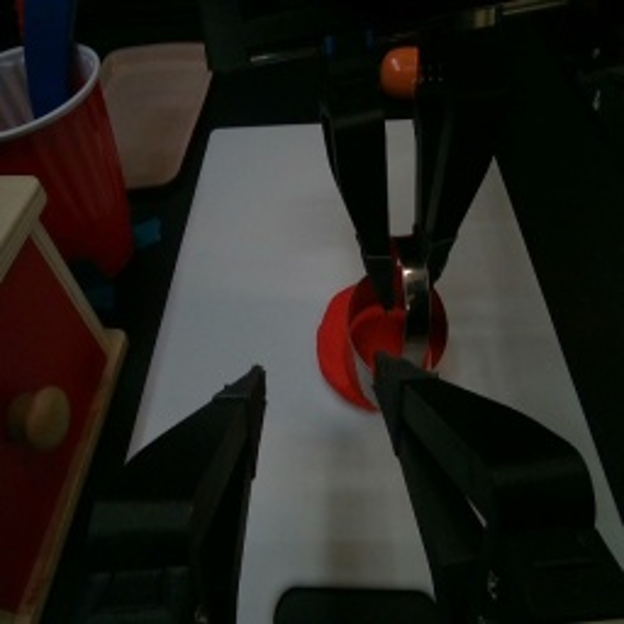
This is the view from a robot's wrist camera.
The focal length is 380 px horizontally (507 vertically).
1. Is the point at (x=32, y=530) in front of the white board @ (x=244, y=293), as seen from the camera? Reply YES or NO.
YES
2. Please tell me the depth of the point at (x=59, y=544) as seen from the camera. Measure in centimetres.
19.7
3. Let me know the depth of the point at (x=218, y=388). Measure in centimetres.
24.3
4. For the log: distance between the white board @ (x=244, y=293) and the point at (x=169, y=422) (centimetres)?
8.5
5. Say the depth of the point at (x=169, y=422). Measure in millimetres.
234
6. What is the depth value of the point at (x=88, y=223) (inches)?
10.1
